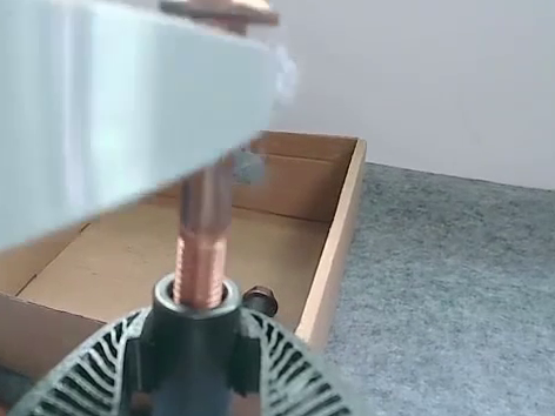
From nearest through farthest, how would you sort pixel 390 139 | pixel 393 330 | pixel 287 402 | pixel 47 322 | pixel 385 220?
1. pixel 287 402
2. pixel 47 322
3. pixel 393 330
4. pixel 385 220
5. pixel 390 139

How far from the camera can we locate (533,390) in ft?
0.862

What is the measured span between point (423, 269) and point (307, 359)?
0.824 ft

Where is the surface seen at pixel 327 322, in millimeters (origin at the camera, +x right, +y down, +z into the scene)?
(25, 57, 268)

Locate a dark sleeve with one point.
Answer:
(188,367)

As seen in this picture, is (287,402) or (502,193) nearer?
(287,402)

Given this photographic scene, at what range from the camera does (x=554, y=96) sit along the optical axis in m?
0.392

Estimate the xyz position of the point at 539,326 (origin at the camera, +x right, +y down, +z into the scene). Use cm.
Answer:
(14.1, 6.4, 30.0)

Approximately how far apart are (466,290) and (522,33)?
0.184m

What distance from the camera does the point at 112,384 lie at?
9.2 cm

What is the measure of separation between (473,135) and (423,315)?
0.178 metres

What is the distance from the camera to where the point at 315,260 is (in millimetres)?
346

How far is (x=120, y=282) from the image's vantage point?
318 millimetres

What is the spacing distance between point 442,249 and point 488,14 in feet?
0.539

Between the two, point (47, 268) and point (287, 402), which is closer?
point (287, 402)

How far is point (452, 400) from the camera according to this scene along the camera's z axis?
0.256 m

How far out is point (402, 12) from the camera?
0.393m

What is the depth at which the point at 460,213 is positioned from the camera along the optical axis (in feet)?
1.298
